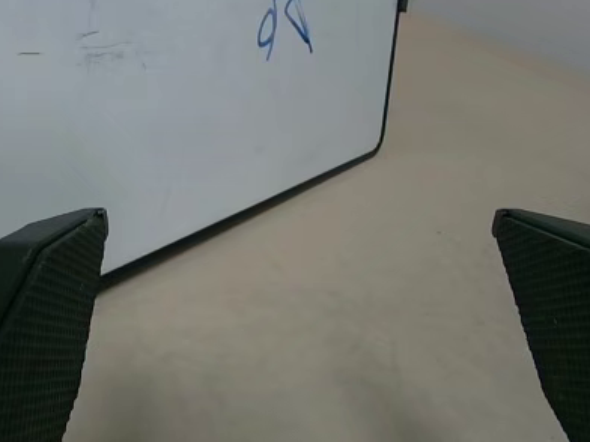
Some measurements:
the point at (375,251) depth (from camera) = 10 in
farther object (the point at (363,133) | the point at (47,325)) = the point at (363,133)
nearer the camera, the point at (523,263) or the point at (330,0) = the point at (523,263)
